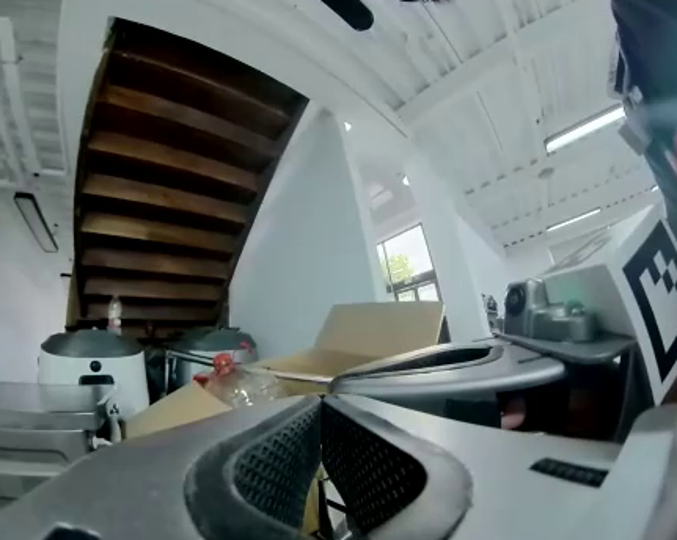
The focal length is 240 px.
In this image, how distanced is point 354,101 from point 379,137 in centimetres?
40.2

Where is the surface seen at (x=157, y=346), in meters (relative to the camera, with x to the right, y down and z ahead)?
(-1.574, 0.667, 1.681)

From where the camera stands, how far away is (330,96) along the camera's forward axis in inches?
51.70

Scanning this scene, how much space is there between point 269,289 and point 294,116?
1.274 meters

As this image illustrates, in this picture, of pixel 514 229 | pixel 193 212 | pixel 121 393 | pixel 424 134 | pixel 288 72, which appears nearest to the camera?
pixel 121 393

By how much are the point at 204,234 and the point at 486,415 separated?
2.008 meters

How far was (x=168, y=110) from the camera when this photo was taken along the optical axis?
1045mm

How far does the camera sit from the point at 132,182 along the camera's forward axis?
1184 millimetres

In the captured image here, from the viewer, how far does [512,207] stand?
3.601 meters

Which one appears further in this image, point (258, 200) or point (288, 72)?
point (258, 200)

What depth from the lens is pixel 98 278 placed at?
1.344 meters

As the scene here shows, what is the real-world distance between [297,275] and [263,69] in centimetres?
125.2

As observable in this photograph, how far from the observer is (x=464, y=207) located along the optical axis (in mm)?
3106

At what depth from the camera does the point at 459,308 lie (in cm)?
159.9

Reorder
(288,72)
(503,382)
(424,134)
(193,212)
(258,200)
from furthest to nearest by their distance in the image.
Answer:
1. (424,134)
2. (258,200)
3. (193,212)
4. (288,72)
5. (503,382)

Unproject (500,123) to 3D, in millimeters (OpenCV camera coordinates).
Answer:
(1617, -1451, 1919)

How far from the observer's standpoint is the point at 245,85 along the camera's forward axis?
122.0 cm

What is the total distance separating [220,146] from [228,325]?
1762mm

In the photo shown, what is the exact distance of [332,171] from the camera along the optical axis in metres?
1.381

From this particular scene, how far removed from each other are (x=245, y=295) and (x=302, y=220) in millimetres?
996

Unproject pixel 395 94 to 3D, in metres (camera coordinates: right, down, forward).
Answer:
(0.464, -1.381, 1.627)

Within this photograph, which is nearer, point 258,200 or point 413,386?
point 413,386

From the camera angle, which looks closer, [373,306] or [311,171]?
[373,306]
